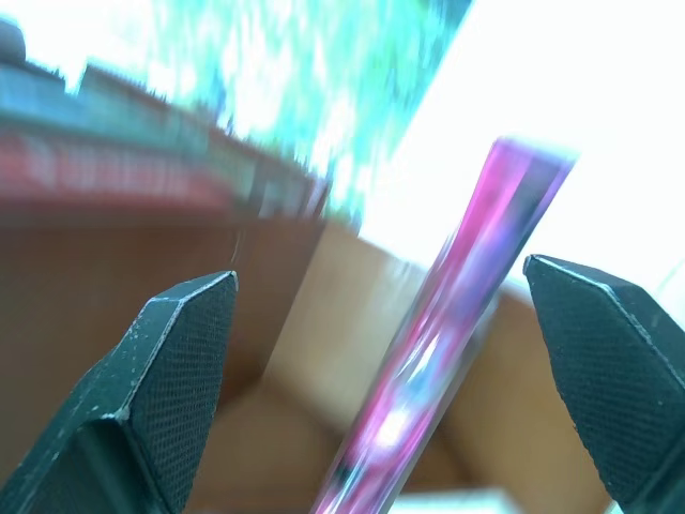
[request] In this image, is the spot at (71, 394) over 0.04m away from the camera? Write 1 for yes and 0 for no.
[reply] 1
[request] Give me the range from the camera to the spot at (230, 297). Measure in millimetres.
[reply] 103mm or so.
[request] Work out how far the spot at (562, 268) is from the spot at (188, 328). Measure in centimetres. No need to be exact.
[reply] About 8cm.
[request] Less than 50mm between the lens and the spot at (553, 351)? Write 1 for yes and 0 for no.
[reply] 0
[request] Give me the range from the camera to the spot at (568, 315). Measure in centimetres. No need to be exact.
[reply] Looks like 8cm.
